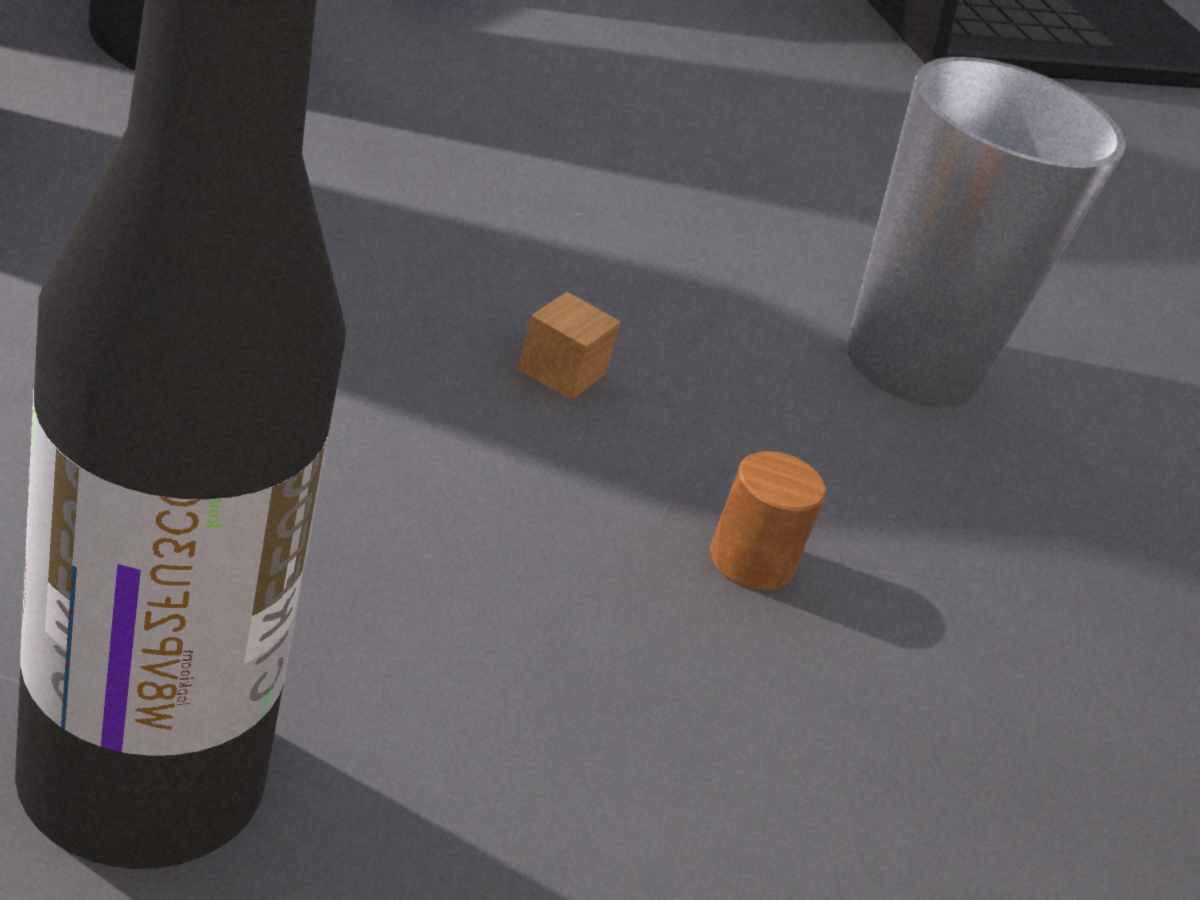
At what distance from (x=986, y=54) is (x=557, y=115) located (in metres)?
0.264

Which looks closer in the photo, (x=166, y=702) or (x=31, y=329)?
(x=166, y=702)

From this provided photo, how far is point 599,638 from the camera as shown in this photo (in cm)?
50.7

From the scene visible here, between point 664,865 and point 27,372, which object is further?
point 27,372

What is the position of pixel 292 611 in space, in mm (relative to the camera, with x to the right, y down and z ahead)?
(-68, 36, 390)

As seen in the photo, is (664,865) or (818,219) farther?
(818,219)

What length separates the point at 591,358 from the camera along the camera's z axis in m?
0.592

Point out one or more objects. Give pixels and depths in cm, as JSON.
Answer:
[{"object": "cube", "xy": [568, 345], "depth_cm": 58.6}]

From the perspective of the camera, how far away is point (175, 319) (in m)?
0.321

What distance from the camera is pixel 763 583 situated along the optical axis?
0.538m

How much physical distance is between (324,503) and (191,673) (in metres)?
0.156

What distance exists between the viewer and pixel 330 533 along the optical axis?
0.515 m

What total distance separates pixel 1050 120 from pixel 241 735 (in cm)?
38.4

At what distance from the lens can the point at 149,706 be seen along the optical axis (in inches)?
14.80

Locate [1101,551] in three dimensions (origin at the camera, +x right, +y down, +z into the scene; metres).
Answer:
(0.171, 0.035, 0.600)

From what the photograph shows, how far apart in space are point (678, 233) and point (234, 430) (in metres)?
0.390

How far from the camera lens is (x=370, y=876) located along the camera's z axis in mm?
423

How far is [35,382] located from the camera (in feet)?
1.142
